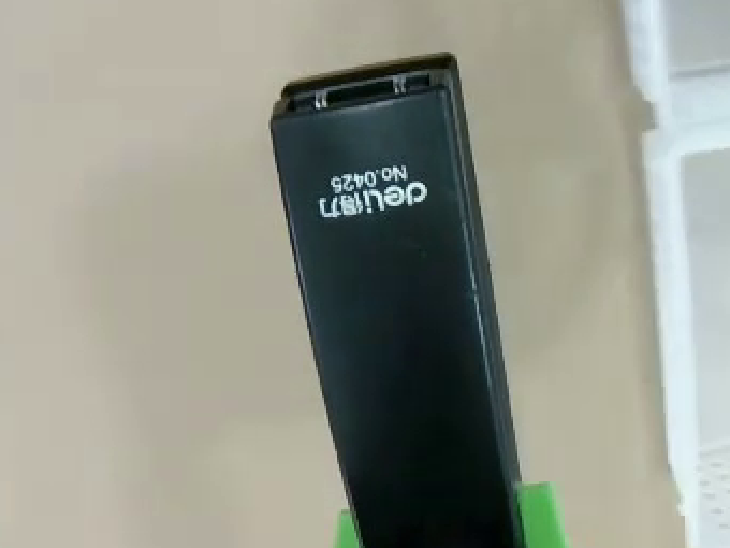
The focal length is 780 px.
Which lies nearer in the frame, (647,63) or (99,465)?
(647,63)

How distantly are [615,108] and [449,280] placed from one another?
0.26m

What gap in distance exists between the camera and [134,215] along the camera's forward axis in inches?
14.79

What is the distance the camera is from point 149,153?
1.194 feet

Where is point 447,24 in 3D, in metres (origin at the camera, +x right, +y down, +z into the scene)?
(0.035, -0.111, 0.335)

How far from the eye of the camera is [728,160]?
1.134 feet

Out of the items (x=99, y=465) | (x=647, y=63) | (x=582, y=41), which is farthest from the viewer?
(x=99, y=465)

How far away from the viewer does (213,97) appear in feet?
1.16

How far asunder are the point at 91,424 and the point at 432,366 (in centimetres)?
35.6

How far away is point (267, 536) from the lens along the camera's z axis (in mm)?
443

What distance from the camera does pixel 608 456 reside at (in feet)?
1.35

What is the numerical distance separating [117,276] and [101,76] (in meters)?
0.10

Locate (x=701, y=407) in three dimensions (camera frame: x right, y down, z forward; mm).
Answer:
(184, 72, 395)

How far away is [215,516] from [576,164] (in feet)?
0.93

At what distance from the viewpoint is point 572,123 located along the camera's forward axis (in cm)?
34.7

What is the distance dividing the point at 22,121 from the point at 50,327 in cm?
11.2

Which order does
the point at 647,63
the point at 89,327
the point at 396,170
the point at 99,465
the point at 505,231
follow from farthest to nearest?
the point at 99,465, the point at 89,327, the point at 505,231, the point at 647,63, the point at 396,170

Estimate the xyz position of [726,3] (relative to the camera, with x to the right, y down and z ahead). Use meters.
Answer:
(0.164, -0.128, 0.318)

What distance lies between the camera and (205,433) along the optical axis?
0.42 meters

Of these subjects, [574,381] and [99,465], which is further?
[99,465]

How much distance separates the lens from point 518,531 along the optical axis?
12.1 centimetres

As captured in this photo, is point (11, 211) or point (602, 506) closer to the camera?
point (11, 211)

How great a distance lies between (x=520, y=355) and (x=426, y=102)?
0.980ft
